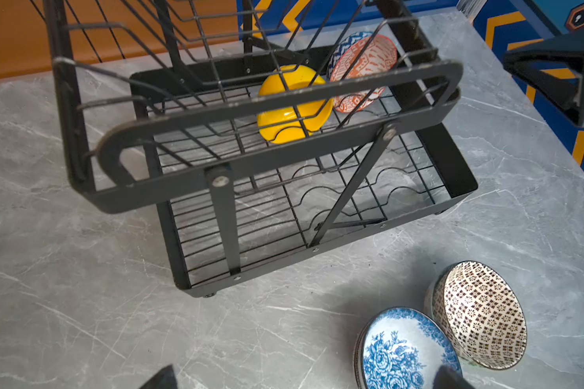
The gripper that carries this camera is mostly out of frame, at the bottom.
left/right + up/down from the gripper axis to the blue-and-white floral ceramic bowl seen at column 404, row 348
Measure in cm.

12.1 cm to the right and 17.8 cm down

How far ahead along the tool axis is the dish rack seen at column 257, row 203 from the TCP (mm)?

300 mm

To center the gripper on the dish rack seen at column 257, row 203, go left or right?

Left

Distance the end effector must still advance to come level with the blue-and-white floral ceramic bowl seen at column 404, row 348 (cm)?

16.7 cm

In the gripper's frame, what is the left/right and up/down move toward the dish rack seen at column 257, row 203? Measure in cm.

6.8 cm to the left and 5.2 cm down

